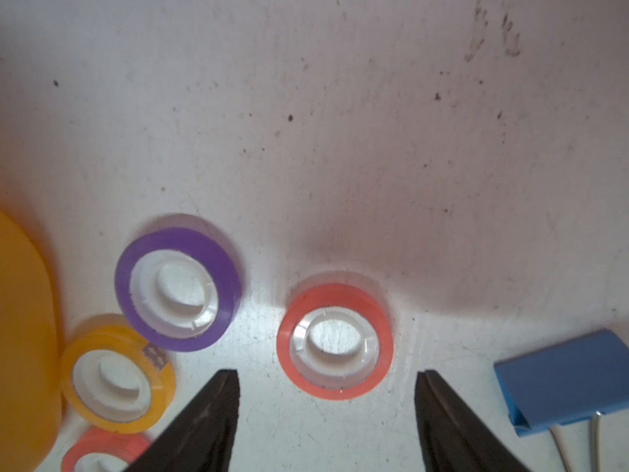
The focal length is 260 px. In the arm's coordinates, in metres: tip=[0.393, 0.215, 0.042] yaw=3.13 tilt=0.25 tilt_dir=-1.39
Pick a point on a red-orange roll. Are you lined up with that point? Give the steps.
Red-orange roll: at (334, 294)
Going straight down, the gripper lands at: (340, 335)
Offset right in the image ≈ -0.002 m
Offset up in the image ≈ 0.022 m
Image right, in the arm's axes = (cos(yaw), sin(yaw)) = (cos(3.13), sin(3.13)) = (-1.000, 0.012)
Image up, in the arm's axes = (-sin(yaw), cos(yaw)) = (-0.012, -1.000)
Move = offset right × image right + offset up × image up = -0.002 × (-1.000, 0.012) + 0.022 × (-0.012, -1.000) = (0.002, -0.022) m
Target = tip + move = (0.393, 0.215) + (0.002, -0.022) = (0.395, 0.193) m
Length of the move = √(0.002² + (-0.022)²) = 0.022 m
Lined up (within 0.02 m)? 0.022 ≥ 0.02, so no
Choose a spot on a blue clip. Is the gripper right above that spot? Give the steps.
Blue clip: at (580, 376)
Going straight down, the gripper lands at: (340, 335)
Offset right in the image ≈ 0.100 m
Offset up in the image ≈ -0.006 m
Image right, in the arm's axes = (cos(yaw), sin(yaw)) = (cos(3.13), sin(3.13)) = (-1.000, 0.012)
Image up, in the arm's axes = (-sin(yaw), cos(yaw)) = (-0.012, -1.000)
Move = offset right × image right + offset up × image up = 0.100 × (-1.000, 0.012) + (-0.006) × (-0.012, -1.000) = (-0.100, 0.007) m
Target = tip + move = (0.393, 0.215) + (-0.100, 0.007) = (0.293, 0.222) m
Length of the move = √((-0.100)² + 0.007²) = 0.100 m
Lined up (within 0.02 m)? 0.100 ≥ 0.02, so no
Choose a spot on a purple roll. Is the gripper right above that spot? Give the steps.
Purple roll: at (178, 240)
Going straight down, the gripper lands at: (340, 335)
Offset right in the image ≈ -0.068 m
Offset up in the image ≈ 0.043 m
Image right, in the arm's axes = (cos(yaw), sin(yaw)) = (cos(3.13), sin(3.13)) = (-1.000, 0.012)
Image up, in the arm's axes = (-sin(yaw), cos(yaw)) = (-0.012, -1.000)
Move = offset right × image right + offset up × image up = -0.068 × (-1.000, 0.012) + 0.043 × (-0.012, -1.000) = (0.067, -0.044) m
Target = tip + move = (0.393, 0.215) + (0.067, -0.044) = (0.460, 0.171) m
Length of the move = √(0.067² + (-0.044)²) = 0.080 m
Lined up (within 0.02 m)? 0.080 ≥ 0.02, so no
